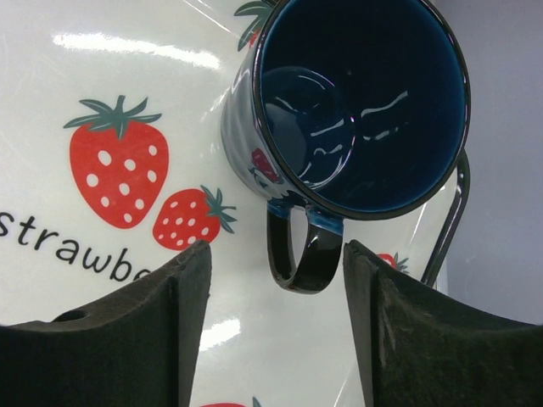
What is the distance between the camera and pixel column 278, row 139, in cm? About 20.9 cm.
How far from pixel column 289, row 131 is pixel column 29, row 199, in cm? Roughly 13.5 cm in a straight line.
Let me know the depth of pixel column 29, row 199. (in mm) I'd estimate 173 mm.
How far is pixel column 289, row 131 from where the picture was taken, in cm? 21.1 cm.
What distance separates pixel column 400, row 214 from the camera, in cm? It's about 13.5 cm away.
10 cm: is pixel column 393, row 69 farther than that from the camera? Yes.
